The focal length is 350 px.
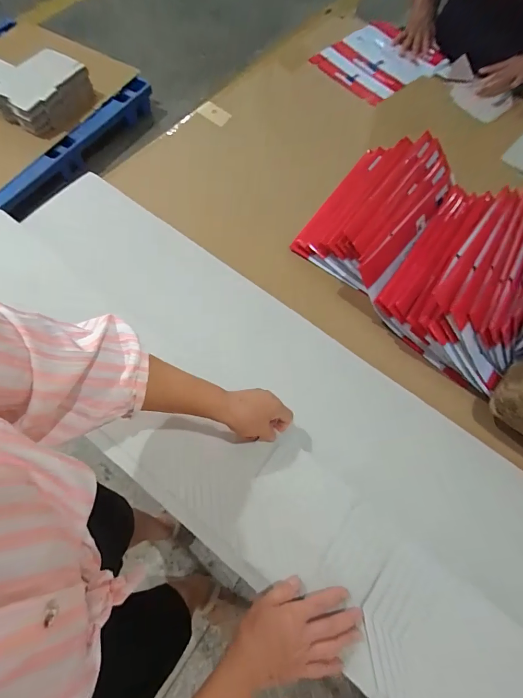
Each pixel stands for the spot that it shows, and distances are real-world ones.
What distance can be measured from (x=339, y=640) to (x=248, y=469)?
230 mm

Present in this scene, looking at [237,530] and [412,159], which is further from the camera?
[412,159]

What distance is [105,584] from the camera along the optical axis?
1.066 ft

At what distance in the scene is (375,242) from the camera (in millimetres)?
606

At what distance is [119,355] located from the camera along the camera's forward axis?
380mm

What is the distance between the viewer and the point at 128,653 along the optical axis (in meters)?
0.676

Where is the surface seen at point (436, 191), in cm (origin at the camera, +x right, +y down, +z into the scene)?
(34.8, -31.3, 68.6)

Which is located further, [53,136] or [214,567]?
[53,136]

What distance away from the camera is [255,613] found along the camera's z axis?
16.42 inches

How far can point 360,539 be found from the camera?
1.567 feet

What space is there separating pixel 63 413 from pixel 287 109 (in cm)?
91.8

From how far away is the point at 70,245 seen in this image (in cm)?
69.7

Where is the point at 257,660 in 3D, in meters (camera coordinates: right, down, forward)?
(-0.004, 0.351, 0.390)

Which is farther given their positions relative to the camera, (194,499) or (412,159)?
(412,159)

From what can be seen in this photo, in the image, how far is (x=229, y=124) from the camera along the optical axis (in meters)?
0.882

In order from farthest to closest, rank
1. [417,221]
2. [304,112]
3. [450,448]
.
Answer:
[304,112]
[417,221]
[450,448]

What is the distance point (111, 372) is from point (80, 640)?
0.739ft

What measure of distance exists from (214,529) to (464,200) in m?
0.766

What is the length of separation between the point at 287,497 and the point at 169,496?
169 mm

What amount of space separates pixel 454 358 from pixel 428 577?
32.2 centimetres

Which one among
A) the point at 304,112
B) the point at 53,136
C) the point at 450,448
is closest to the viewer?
the point at 450,448

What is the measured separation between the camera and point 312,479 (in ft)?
1.696

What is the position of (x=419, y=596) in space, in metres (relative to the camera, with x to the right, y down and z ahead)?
(0.207, 0.323, 0.451)
